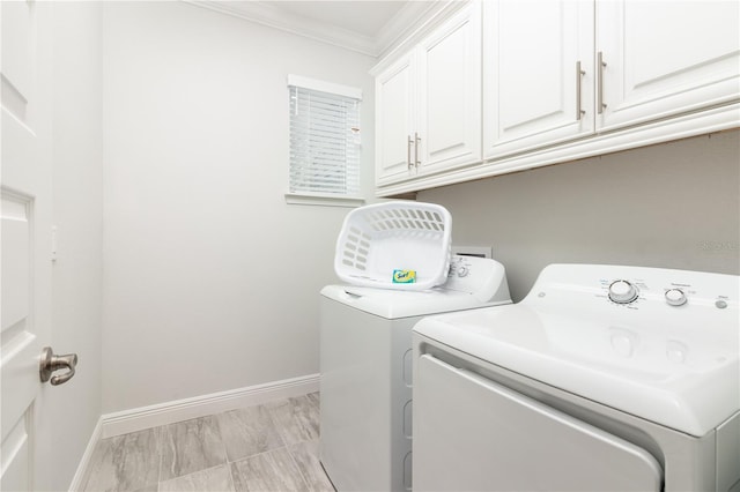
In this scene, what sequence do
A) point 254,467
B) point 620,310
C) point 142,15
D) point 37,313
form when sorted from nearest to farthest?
point 37,313 < point 620,310 < point 254,467 < point 142,15

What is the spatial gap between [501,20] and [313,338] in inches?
86.6

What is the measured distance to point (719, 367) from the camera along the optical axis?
23.1 inches

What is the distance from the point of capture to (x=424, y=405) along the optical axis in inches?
36.6

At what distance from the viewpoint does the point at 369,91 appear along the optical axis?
2.74 meters

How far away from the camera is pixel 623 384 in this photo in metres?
0.55

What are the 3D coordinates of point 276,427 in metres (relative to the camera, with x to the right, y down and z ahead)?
(-0.56, 1.10, 2.07)

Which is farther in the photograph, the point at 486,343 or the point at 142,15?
the point at 142,15

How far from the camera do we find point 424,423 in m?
0.93

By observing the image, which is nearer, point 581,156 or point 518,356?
point 518,356

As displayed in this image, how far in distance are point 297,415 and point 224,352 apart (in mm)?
631

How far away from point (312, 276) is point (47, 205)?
187 centimetres

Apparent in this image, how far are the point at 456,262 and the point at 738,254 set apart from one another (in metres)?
0.90

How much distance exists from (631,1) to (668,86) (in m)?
0.27

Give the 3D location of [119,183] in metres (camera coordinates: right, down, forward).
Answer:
(-1.45, -0.37, 1.98)

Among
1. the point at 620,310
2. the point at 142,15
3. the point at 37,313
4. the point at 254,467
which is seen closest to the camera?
the point at 37,313

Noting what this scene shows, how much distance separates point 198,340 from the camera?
2.19m

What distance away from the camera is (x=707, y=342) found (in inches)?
30.5

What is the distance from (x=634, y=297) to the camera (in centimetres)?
99

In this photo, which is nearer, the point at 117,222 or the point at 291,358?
the point at 117,222

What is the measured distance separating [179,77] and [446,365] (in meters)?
2.29

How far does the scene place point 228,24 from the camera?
7.39 feet

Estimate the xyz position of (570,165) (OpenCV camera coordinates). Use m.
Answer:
(0.85, -0.34, 1.45)
